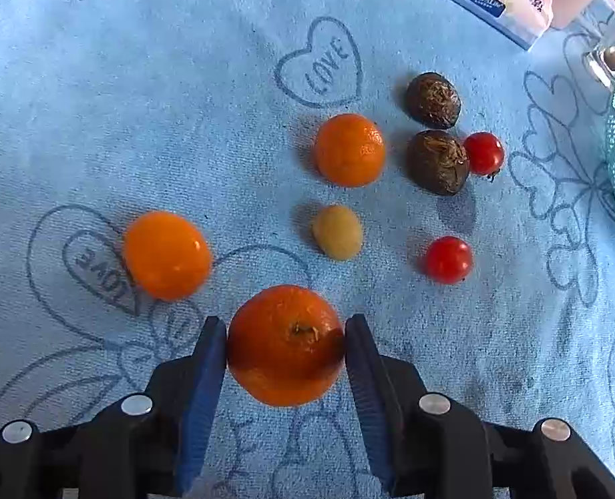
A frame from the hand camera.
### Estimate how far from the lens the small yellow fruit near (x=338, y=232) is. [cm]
About 20 cm.

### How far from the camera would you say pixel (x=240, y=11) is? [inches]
About 10 in.

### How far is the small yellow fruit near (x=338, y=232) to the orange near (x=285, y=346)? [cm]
About 9 cm.

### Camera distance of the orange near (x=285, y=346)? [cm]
About 12 cm.

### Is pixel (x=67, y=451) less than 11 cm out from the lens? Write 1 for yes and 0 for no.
1

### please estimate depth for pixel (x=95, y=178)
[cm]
About 19 cm.

